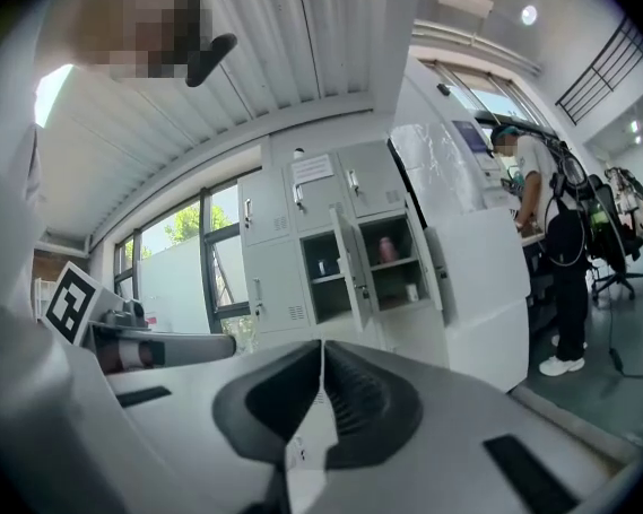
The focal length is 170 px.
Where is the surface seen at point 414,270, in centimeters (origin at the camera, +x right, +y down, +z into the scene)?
(51.6, 7.7, 87.9)

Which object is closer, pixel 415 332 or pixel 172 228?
pixel 415 332

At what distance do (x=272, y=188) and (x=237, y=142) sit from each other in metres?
1.212

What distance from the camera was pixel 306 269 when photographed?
0.797m

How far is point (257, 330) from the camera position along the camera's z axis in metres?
0.789

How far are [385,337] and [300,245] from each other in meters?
0.579

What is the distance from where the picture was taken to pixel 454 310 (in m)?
0.622

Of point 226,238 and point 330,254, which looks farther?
point 226,238

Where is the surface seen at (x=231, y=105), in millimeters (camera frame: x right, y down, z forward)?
(-857, -1421, 1174)

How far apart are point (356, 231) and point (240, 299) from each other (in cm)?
136.1

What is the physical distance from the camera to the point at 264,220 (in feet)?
2.821

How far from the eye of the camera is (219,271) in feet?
5.392

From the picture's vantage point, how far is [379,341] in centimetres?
69.4

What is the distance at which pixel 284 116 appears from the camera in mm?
1398

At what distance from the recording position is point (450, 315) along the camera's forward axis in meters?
0.647

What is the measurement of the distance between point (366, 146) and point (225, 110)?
1.454 m

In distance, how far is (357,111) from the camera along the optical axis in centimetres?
140.5

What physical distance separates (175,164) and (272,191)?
177.7 centimetres

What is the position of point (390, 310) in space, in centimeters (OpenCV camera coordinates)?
(30.5, 23.7, 70.8)

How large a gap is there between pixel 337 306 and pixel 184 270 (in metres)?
1.888

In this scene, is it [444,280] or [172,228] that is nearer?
[444,280]

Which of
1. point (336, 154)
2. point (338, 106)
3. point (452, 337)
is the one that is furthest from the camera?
point (338, 106)

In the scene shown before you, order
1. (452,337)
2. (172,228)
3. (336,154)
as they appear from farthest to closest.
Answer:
(172,228), (336,154), (452,337)
